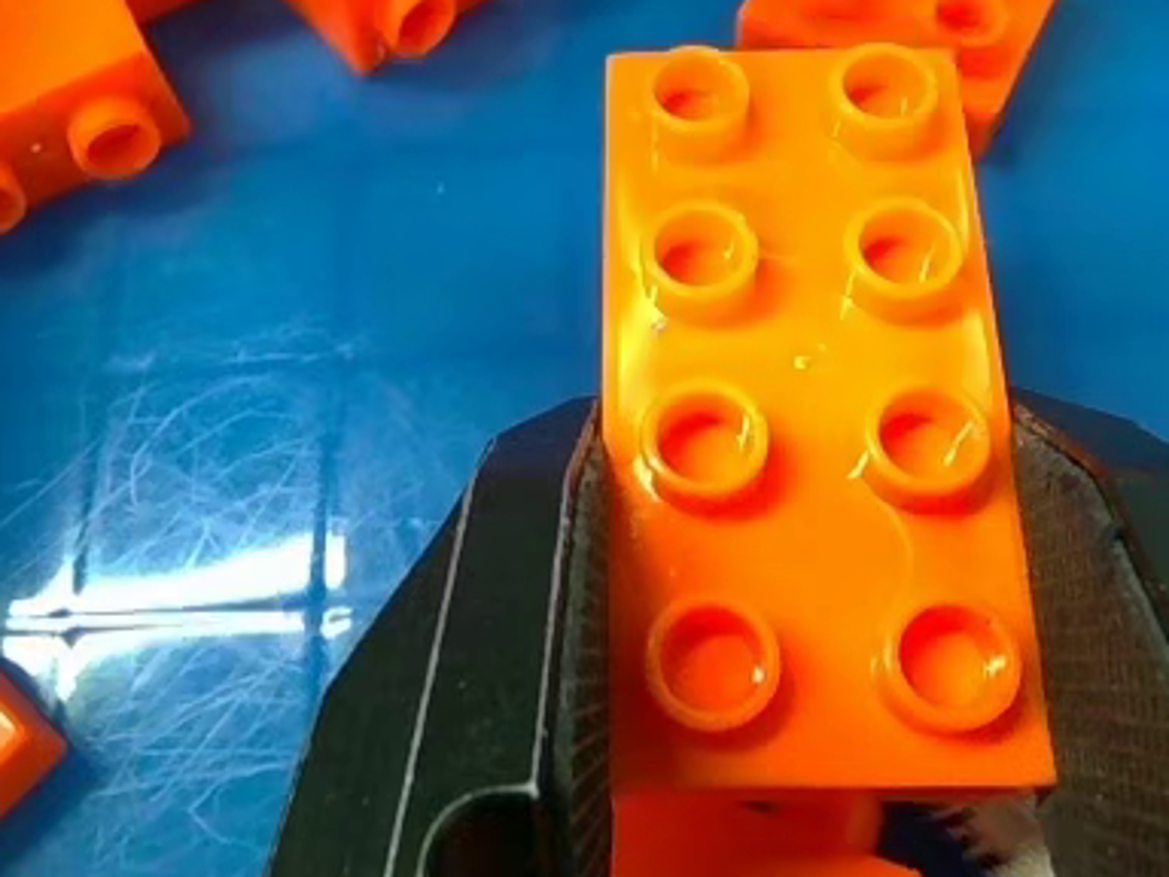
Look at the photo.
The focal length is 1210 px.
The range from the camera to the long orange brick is 4 in.
